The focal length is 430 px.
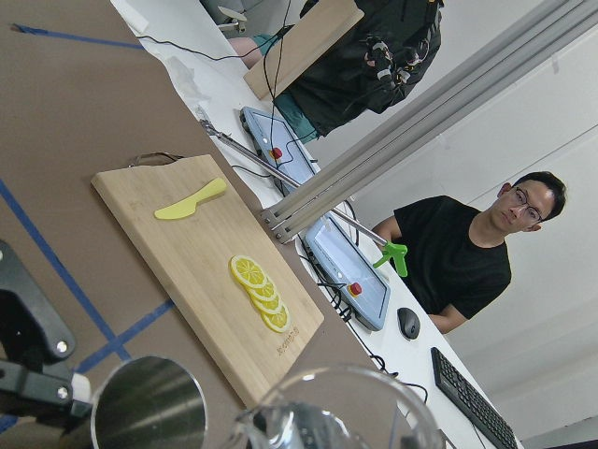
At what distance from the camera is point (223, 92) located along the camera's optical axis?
1186 mm

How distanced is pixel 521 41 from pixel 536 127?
1977mm

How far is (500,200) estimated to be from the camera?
1597 mm

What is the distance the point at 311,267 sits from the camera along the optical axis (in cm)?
101.0

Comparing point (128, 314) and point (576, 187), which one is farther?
point (576, 187)

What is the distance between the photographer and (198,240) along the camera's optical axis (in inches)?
22.32

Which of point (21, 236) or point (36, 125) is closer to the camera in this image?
point (21, 236)

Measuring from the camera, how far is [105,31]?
705mm

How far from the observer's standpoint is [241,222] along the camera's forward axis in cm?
66.8

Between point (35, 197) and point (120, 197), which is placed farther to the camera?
point (120, 197)

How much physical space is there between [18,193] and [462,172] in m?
2.372

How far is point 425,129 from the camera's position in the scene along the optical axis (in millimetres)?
626

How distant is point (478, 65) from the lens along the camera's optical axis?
0.583m

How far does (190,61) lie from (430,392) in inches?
42.44

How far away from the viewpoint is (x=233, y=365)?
49.5 cm

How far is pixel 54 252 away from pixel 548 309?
2.714 m

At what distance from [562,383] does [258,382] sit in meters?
2.254

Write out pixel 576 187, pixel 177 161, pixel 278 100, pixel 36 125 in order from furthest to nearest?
pixel 576 187 > pixel 278 100 > pixel 177 161 > pixel 36 125

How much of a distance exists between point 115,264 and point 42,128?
7.16 inches

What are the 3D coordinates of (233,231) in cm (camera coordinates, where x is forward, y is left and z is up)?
(63.8, 9.9, -1.3)

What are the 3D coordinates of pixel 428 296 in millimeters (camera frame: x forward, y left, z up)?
(1717, -510, -290)

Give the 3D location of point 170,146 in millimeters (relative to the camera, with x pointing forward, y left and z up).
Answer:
(667, 200, 118)

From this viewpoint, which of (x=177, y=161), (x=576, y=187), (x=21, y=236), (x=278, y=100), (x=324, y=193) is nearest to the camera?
(x=21, y=236)
